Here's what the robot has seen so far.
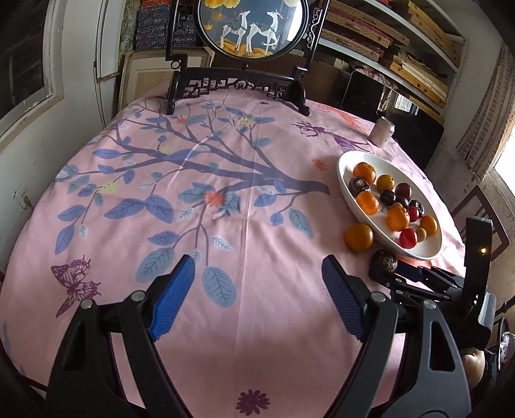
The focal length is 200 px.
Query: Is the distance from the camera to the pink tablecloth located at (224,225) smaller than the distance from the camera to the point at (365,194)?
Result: yes
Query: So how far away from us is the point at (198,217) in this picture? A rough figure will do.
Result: I'd say 213 millimeters.
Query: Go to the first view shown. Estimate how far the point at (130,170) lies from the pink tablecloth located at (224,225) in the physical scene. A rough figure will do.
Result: Looks like 167 millimeters.
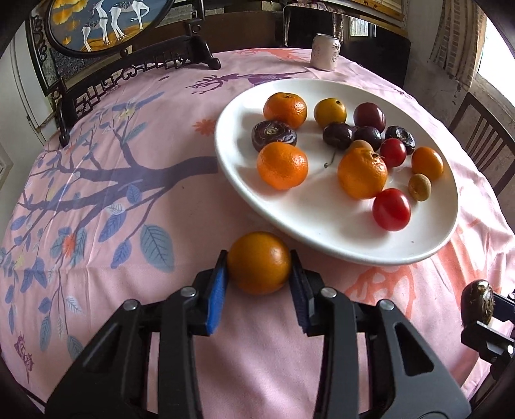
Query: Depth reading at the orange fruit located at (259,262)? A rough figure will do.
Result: The orange fruit located at (259,262) sits about 96 millimeters away.
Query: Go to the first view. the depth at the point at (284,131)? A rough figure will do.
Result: 388 millimeters.
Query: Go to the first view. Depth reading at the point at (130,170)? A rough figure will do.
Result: Its depth is about 242 millimeters.
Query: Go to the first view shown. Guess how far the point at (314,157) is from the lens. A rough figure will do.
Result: It's 344 millimeters away.
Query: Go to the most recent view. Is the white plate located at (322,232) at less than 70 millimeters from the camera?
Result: no
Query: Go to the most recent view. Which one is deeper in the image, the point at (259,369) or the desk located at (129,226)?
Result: The desk located at (129,226) sits farther back.
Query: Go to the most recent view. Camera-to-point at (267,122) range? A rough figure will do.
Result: 171 millimeters.
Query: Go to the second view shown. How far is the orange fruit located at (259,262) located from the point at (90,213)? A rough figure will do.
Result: Just about 179 millimeters.
